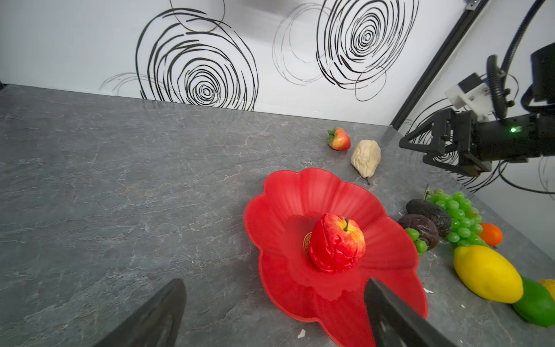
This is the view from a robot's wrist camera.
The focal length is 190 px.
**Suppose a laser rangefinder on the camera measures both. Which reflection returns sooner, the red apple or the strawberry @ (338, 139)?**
the red apple

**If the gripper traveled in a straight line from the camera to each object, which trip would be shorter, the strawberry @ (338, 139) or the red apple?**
the red apple

